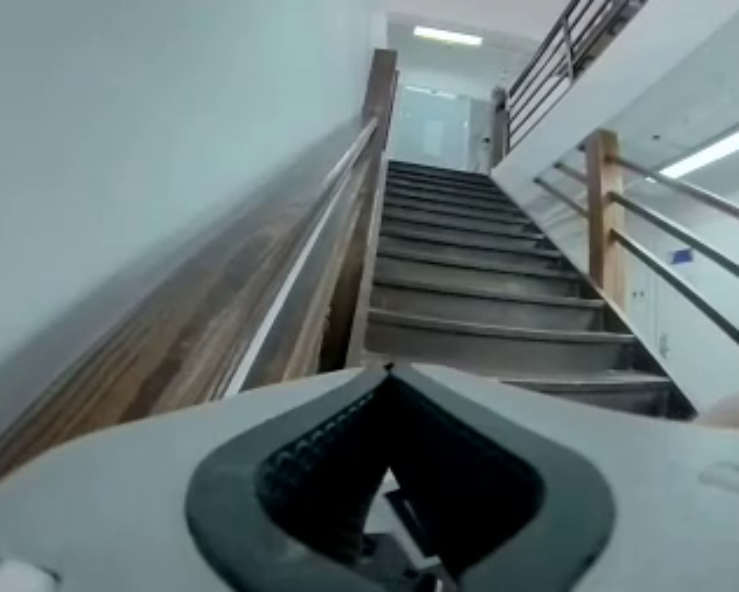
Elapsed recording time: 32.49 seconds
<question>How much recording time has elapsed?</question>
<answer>The elapsed recording time is 32.49 seconds.</answer>
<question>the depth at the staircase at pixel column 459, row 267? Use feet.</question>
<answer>6 ft</answer>
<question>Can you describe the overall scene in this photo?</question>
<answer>The camera looks up a flight of dark steps inside a building, with a pale wall and a wooden-sided rail on the left and a wooden post with metal rails on the right. Ceiling lights glow at the top and on the right. A pale gripper body with a dark, pointed opening fills the bottom of the view.</answer>
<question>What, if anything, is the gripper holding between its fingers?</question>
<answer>Nothing that can be seen</answer>
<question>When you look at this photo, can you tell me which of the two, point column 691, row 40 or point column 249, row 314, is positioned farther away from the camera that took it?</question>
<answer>Point column 691, row 40</answer>
